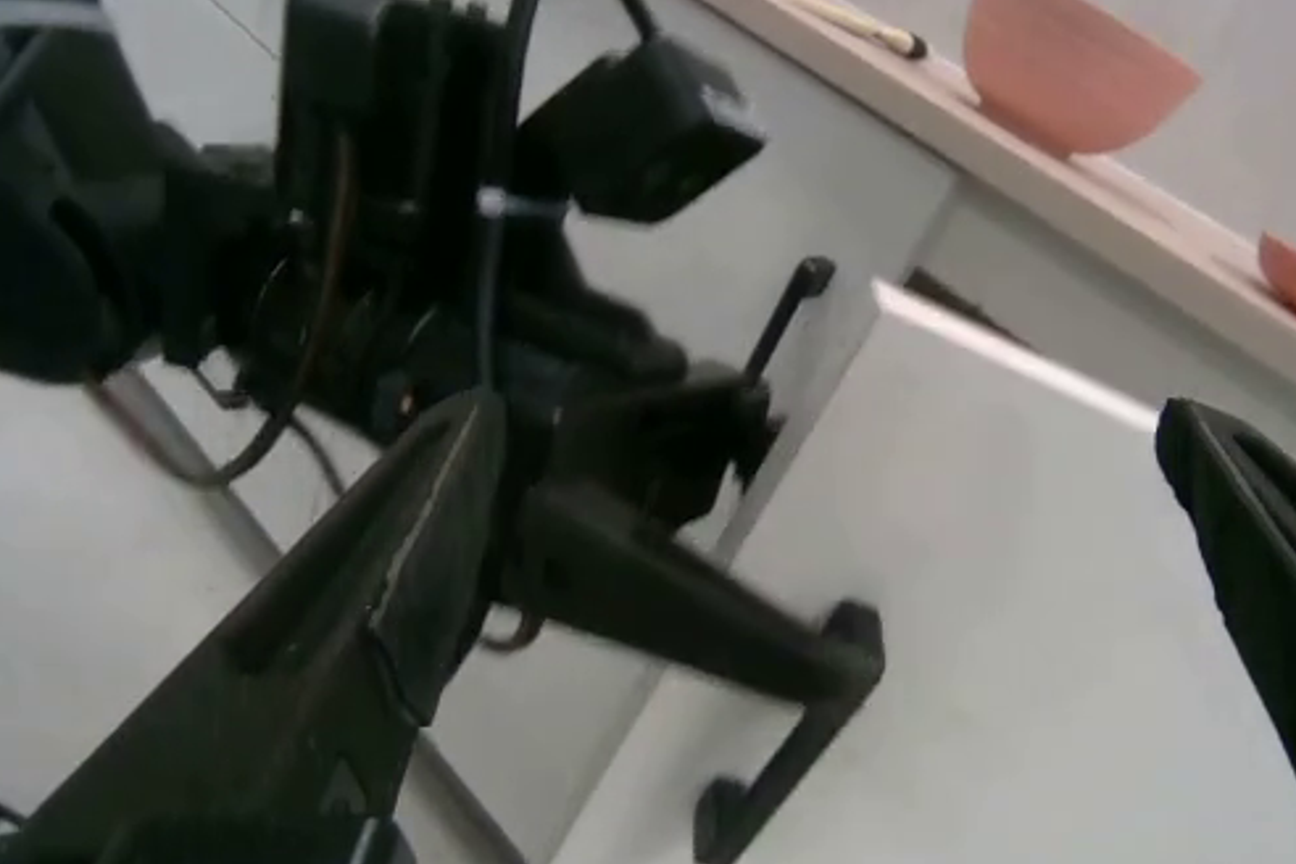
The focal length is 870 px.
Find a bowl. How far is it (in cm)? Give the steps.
Location: (1078, 82)
Opposite edges: (970, 20), (1154, 127)
Apparent size = sqrt((1154 - 970)**2 + (127 - 20)**2) = 213 px
True size ~ 11.9 cm
Depth = focal length * true size / apparent size = 870 * 11.9 / 213 = 48.6 cm
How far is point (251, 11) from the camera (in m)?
0.721
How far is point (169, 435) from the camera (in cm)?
93.6
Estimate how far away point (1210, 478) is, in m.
0.109
